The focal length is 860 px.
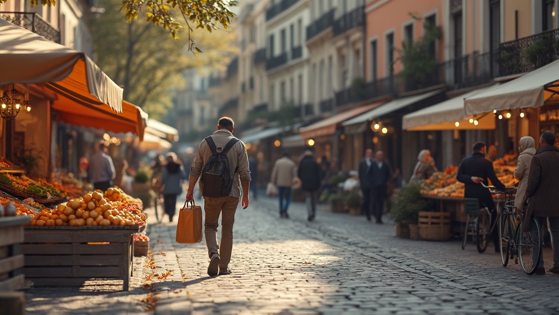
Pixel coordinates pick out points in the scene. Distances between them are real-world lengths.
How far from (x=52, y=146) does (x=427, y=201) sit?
9.63m

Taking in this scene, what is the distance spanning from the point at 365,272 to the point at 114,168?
1859 cm

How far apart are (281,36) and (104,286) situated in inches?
1772

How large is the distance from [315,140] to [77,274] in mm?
32863

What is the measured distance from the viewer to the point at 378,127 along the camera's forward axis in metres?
25.0

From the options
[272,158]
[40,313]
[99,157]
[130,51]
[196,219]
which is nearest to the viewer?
[40,313]

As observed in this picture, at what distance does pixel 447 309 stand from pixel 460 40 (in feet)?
61.1

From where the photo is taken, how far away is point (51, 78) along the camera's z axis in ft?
28.8

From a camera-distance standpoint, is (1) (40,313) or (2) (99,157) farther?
(2) (99,157)

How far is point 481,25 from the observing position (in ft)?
76.4

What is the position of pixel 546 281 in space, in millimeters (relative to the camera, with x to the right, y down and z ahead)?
(3135, 1454, 10164)

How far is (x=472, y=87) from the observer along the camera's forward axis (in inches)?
903

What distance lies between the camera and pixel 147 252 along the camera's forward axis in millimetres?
13164

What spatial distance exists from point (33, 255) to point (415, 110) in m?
18.4

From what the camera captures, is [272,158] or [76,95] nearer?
[76,95]

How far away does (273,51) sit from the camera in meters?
55.8

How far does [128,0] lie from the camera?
1276 cm

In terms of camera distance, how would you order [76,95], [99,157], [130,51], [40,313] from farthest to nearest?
[130,51] → [99,157] → [76,95] → [40,313]

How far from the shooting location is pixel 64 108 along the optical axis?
19484mm

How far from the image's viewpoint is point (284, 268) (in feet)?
36.8

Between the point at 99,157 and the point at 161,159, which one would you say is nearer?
the point at 99,157

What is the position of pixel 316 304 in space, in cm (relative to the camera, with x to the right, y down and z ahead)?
(35, 139, 819)

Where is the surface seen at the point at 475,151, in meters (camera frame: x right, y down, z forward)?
(3.30, -0.10, 14.54)
